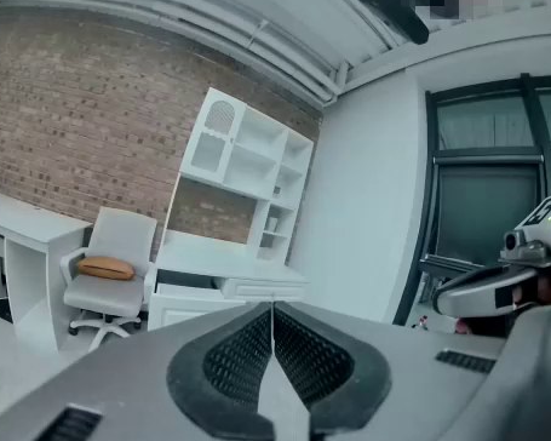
**What's the range from the camera to point (150, 236)? No need to be exact.**
1.2 m

**Which one is closer to the lens, point (210, 106) or point (181, 114), in this image?**
point (210, 106)

**depth of point (131, 166)
No need to be exact.**
1.1 m

**Looking at this photo, what's the depth of point (274, 129)? No need to be exact.**
1.5 m

**Can you measure point (194, 218) to point (193, 207)? No need to be exact.**
0.1 m

**Point (194, 218) — depth? No need to be exact.**
1.4 m

